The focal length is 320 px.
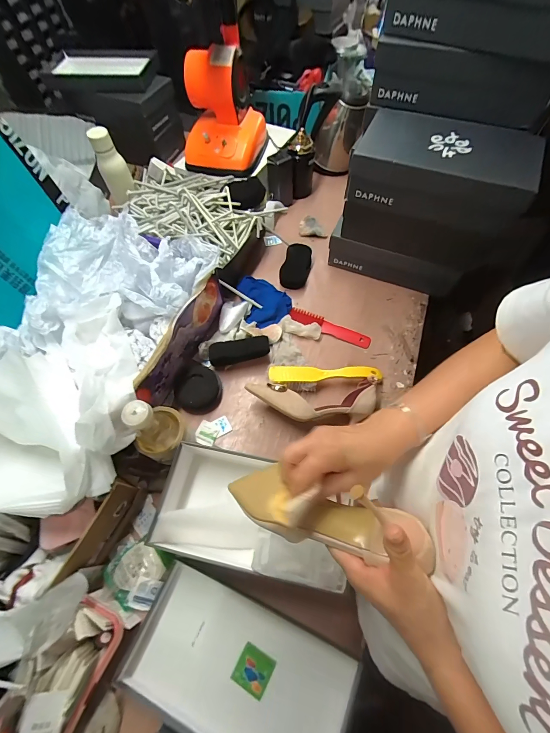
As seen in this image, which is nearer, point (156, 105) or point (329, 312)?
point (329, 312)

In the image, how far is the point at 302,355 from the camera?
69.8cm

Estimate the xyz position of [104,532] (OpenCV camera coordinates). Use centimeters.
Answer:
(-26.8, 26.1, 50.2)

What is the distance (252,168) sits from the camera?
0.797 m

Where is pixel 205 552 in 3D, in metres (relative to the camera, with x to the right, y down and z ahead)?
(-0.114, 0.308, 0.526)

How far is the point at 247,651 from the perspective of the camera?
469 millimetres

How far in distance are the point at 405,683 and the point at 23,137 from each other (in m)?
1.450

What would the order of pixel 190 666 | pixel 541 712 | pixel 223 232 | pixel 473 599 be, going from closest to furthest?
pixel 541 712 → pixel 473 599 → pixel 190 666 → pixel 223 232

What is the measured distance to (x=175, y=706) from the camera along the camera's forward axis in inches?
17.05

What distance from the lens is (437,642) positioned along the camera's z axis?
0.829ft

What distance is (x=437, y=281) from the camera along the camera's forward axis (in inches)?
27.69

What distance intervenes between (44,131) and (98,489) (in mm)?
1035

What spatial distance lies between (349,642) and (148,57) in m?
1.429

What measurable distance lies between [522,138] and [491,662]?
2.409 feet

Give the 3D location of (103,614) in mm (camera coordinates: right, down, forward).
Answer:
(-243, 352, 450)

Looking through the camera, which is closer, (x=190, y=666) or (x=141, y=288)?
(x=190, y=666)

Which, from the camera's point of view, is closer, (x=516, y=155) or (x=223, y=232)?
(x=516, y=155)

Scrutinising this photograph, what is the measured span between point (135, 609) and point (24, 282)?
590mm

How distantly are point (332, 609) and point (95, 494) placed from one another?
396 mm

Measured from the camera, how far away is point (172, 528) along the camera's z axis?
1.659 feet

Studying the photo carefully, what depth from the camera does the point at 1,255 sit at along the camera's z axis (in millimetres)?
536

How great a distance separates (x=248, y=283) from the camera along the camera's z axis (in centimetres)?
75.8

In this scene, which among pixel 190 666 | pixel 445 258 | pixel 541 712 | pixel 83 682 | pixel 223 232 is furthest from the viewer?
pixel 223 232
